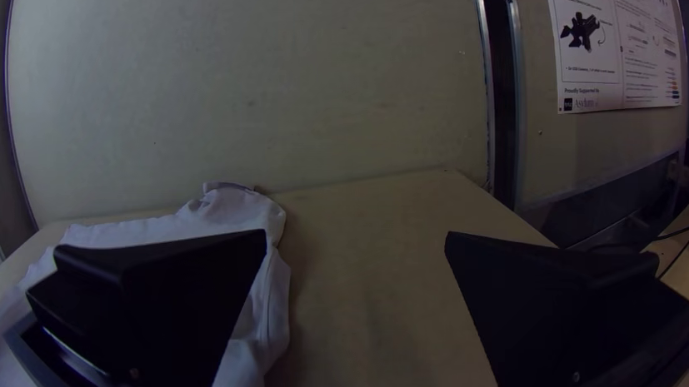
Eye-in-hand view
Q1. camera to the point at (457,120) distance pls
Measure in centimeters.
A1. Close to 55.4 cm.

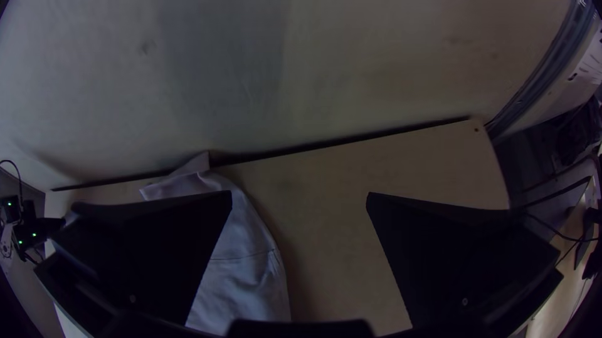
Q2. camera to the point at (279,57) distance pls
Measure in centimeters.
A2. Close to 15.4 cm.

